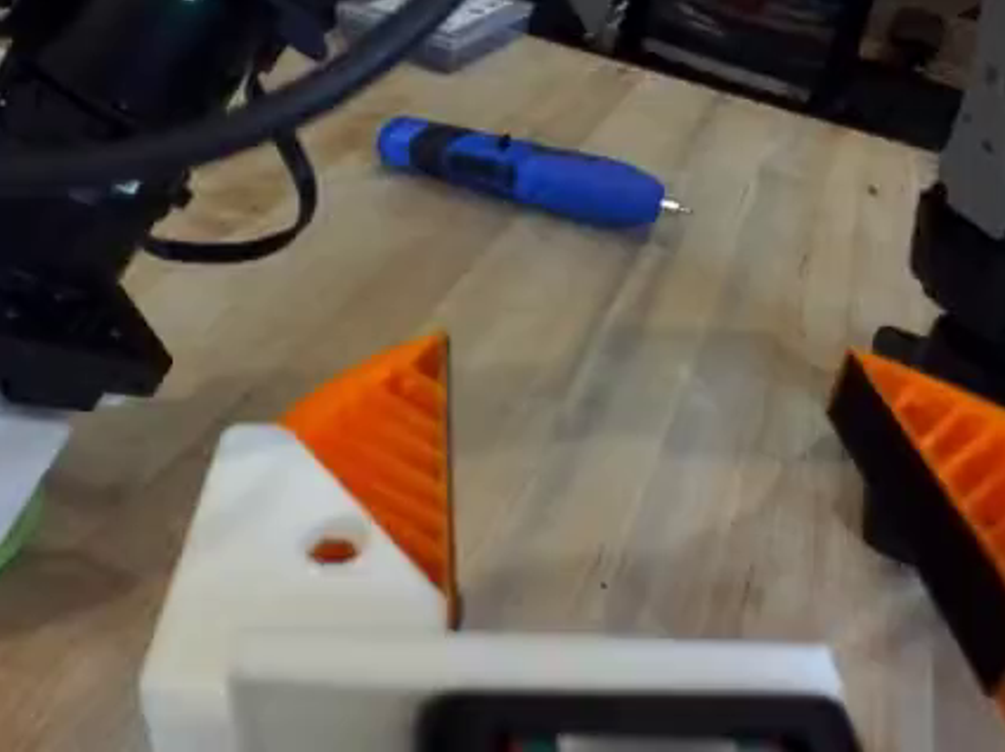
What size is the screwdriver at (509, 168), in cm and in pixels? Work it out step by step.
Actual size ≈ 23.3 cm
Endpoints: (378, 136), (684, 212)
Size in the image = sqrt((684 - 378)^2 + (212 - 136)^2) = 315 px
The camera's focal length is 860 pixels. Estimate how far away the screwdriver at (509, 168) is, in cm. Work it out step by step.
Depth = focal length * actual size / size in the image = 860 * 23.3 / 315 = 63.6 cm
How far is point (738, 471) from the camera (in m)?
0.420
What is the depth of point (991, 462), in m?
0.133
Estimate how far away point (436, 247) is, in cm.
55.7
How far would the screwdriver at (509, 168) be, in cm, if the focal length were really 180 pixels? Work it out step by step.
Depth = focal length * actual size / size in the image = 180 * 23.3 / 315 = 13.3 cm
